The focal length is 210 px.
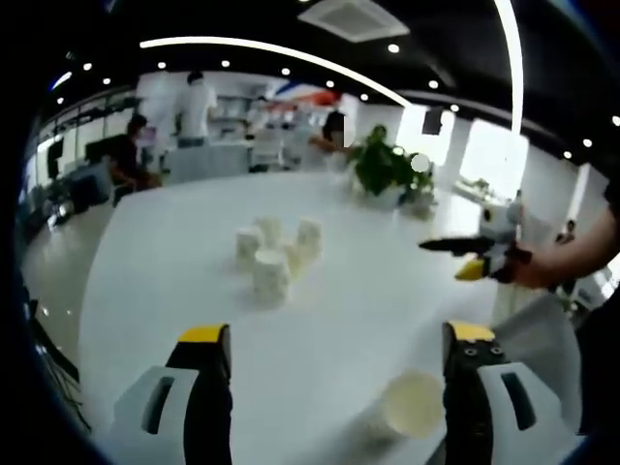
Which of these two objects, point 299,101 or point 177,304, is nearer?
point 177,304

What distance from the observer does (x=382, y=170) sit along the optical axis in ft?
2.48

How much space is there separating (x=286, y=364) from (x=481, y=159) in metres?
5.57

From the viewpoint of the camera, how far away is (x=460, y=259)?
57.6 centimetres

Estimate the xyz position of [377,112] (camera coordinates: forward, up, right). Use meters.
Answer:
(5.373, 3.844, 1.421)

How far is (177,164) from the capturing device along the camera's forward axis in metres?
0.75

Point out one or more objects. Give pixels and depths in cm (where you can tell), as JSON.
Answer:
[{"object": "desk", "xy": [144, 281]}, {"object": "lone cup", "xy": [412, 404], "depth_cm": 13.3}]

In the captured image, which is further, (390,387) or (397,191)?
(397,191)

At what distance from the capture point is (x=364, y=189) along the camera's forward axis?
86.3 cm

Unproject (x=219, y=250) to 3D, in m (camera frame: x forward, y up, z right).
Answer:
(0.418, -0.027, -0.252)

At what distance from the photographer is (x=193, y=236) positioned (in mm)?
443

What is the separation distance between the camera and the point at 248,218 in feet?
1.90

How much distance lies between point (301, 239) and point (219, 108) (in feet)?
15.83

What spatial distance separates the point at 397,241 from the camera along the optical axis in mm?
608

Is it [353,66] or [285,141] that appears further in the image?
[353,66]

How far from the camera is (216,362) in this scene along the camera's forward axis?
0.07 metres

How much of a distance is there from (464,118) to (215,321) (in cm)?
591.7

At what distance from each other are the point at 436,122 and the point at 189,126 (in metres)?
2.61
